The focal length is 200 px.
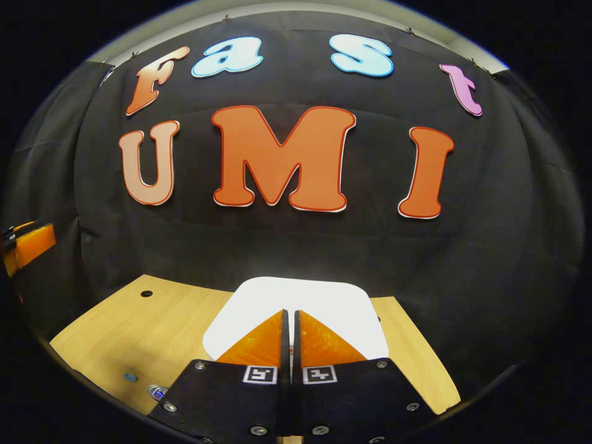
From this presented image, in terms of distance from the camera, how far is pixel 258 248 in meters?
0.528

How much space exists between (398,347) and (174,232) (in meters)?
0.741

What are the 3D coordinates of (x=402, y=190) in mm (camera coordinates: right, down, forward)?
(279, -96, 459)

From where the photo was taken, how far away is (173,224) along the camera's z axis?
0.520 meters

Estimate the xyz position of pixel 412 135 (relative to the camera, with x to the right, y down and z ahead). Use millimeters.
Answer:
(309, -259, 410)

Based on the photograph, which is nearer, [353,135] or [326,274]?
[353,135]

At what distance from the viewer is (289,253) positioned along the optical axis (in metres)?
0.528

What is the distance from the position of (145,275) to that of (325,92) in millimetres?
940

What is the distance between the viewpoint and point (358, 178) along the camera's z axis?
0.457m

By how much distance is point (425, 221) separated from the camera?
47.9 centimetres

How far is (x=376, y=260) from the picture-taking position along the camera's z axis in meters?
0.526

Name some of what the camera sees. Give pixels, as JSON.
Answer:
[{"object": "wooden table", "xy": [127, 333]}, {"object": "white garbage bin", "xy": [325, 301]}, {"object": "pop can", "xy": [157, 391]}]

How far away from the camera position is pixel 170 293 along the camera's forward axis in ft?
1.675

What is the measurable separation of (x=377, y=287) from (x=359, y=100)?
2.037 ft

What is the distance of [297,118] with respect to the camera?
1.380ft

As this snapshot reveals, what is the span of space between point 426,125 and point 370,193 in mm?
300

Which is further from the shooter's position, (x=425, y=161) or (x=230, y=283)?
(x=230, y=283)
